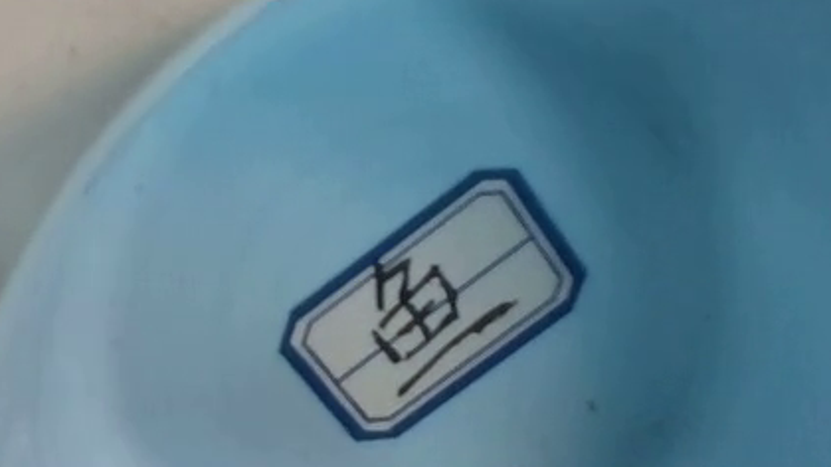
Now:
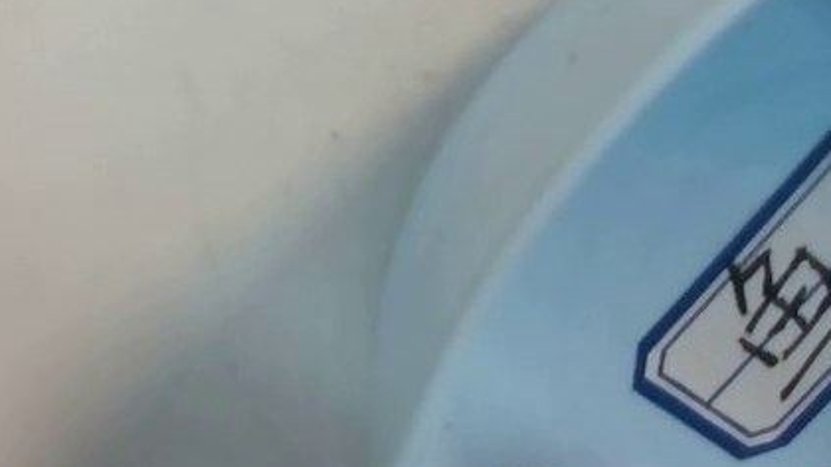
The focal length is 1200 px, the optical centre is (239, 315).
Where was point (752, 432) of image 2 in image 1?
[370, 418]
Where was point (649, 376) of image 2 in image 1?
[294, 344]
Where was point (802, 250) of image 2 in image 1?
[435, 267]
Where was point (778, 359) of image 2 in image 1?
[401, 357]
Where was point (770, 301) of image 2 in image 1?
[403, 305]
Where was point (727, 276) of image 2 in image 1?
[372, 271]
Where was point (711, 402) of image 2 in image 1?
[341, 381]
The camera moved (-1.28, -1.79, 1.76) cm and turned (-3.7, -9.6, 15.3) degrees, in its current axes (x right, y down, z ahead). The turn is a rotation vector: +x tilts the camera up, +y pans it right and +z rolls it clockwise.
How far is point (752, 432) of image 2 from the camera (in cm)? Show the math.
In image 1: (370, 418)
Lens distortion: small
Corrected for the turn = (370, 418) rotated by (3.7, 9.6, -15.3) degrees = (589, 276)
Disparity in x = 589 - 752 = -163 px
Pixels from centre = 589 - 239 = 350 px
Depth = (focal length × move right - pixels from centre × move ahead) / disparity = (1200 × (-1.28) - 350 × 1.76) / (-163) = (-1536 - 616) / (-163) = -2152 / (-163) = 13.2 cm
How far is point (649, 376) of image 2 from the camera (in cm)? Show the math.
In image 1: (294, 344)
Lens distortion: small
Corrected for the turn = (294, 344) rotated by (3.7, 9.6, -15.3) degrees = (492, 224)
Disparity in x = 492 - 649 = -157 px
Pixels from centre = 492 - 239 = 253 px
Depth = (focal length × move right - pixels from centre × move ahead) / disparity = (1200 × (-1.28) - 253 × 1.76) / (-157) = (-1536 - 445.28) / (-157) = -1981.28 / (-157) = 12.6 cm
